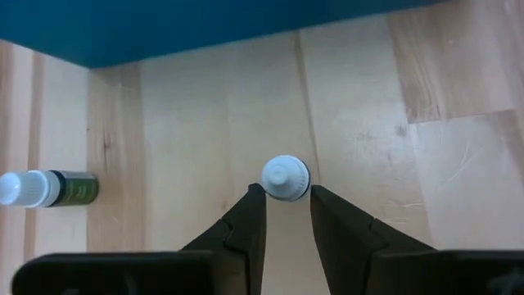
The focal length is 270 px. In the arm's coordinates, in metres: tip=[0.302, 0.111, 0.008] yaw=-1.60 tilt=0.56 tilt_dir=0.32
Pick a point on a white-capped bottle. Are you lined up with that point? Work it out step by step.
White-capped bottle: pixel (285, 178)
Going straight down, the gripper lands at: (288, 195)
Error right in the image ≈ 0.000 m
Error up in the image ≈ 0.006 m
Image right, in the arm's axes = (cos(yaw), sin(yaw)) = (cos(-1.60), sin(-1.60)) = (-0.029, -1.000)
Image up, in the arm's axes = (-sin(yaw), cos(yaw)) = (1.000, -0.029)
Move = error right × image right + error up × image up = 0.000 × (-0.029, -1.000) + 0.006 × (1.000, -0.029) = (0.006, 0.000) m
New position = tip + move = (0.302, 0.111) + (0.006, 0.000) = (0.308, 0.111) m
Length of the move = √(0.006² + 0.000²) = 0.006 m
Lined up (within 0.02 m)? 0.006 < 0.02, so yes
